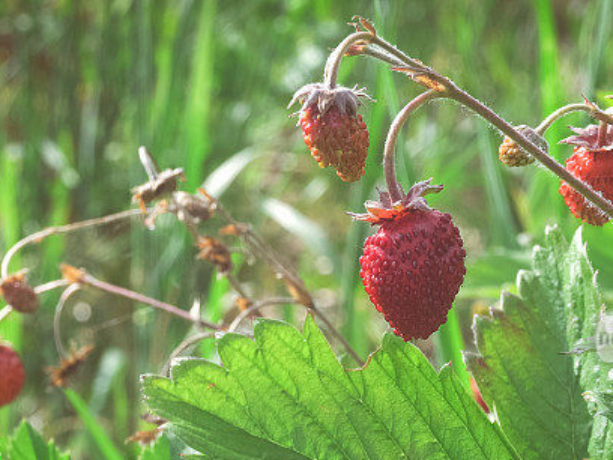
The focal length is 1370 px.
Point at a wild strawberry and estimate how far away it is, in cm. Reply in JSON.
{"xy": [412, 262], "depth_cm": 15.1}
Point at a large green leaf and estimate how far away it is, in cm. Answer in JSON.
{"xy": [343, 421], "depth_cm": 14.3}
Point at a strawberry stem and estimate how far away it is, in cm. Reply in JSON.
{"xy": [534, 151], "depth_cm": 14.1}
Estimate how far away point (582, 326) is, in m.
0.14
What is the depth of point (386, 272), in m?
0.15
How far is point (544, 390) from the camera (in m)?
0.14
